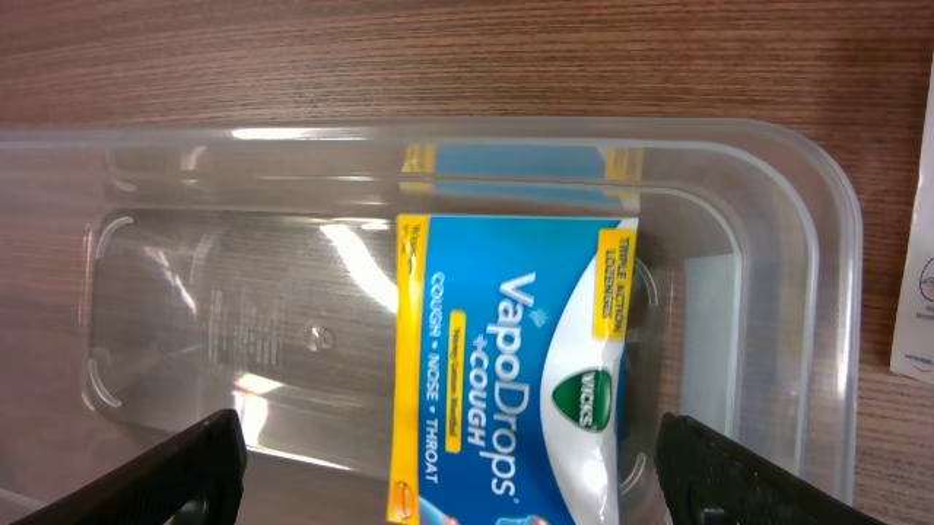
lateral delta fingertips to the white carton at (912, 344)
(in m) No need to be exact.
right: 0.15 m
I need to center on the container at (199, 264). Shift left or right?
left
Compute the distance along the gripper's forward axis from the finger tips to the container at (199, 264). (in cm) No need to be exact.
14 cm
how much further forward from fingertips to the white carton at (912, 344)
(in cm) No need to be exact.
6 cm
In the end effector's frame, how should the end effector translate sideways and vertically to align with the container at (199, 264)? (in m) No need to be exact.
left: 0.13 m and down: 0.03 m
